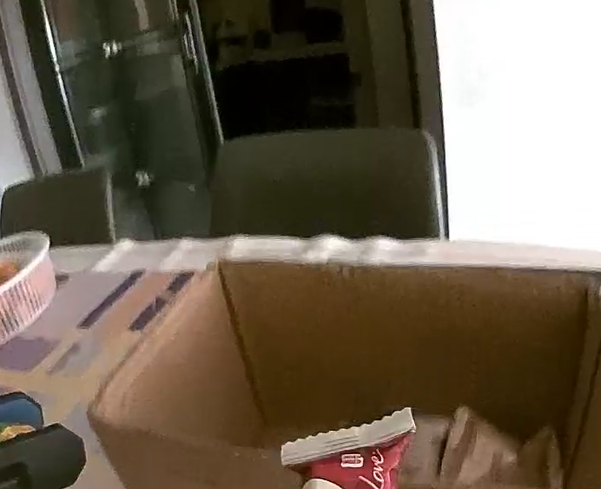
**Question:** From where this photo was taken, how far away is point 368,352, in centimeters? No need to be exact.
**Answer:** Roughly 33 cm

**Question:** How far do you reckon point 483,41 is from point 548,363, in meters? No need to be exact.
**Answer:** Roughly 1.12 m

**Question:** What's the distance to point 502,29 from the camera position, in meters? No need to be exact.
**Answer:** Roughly 1.17 m

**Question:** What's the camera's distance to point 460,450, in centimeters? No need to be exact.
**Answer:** Roughly 30 cm

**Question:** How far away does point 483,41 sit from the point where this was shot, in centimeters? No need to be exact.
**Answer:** Roughly 120 cm

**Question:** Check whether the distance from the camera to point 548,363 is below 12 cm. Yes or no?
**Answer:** No

